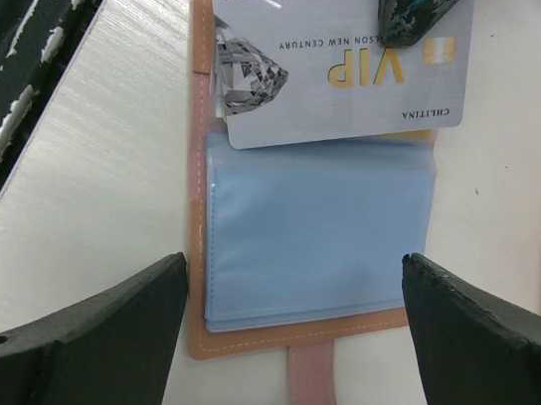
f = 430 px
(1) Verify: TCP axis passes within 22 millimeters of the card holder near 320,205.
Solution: yes
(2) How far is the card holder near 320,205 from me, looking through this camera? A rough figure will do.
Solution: 162 millimeters
